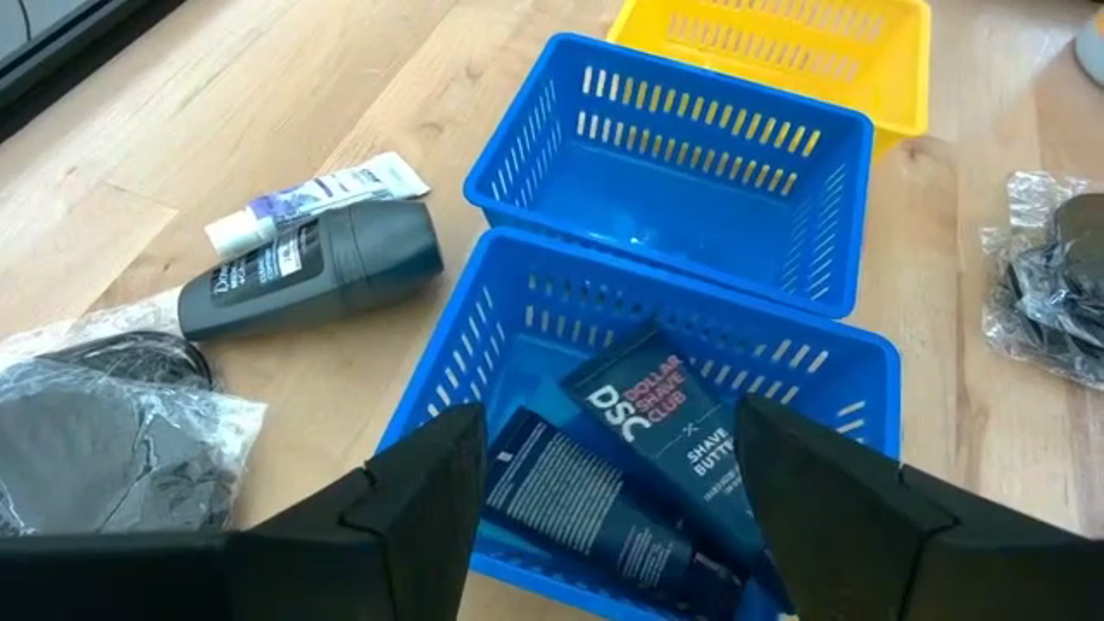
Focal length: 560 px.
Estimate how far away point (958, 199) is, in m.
0.305
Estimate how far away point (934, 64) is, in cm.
36.5
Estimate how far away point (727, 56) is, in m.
0.349
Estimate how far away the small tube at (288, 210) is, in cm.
26.3
